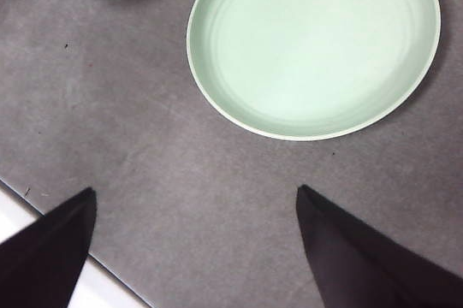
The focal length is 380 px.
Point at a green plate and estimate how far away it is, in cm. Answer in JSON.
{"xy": [313, 30], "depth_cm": 34.0}
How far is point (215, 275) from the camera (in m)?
0.304
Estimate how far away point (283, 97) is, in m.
0.328
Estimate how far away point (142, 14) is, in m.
0.405
